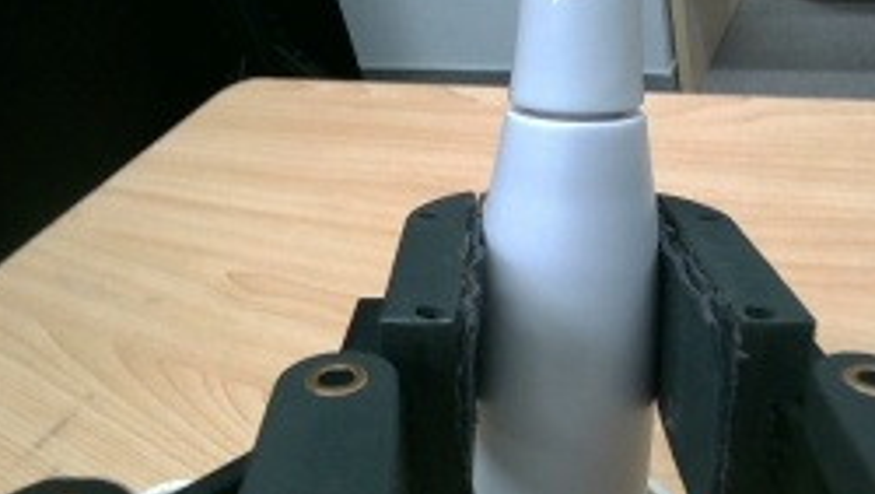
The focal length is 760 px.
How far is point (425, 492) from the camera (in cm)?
7.8
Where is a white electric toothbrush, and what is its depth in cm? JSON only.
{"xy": [568, 201], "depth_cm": 8.8}
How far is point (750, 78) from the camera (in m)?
1.489
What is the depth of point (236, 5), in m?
1.309
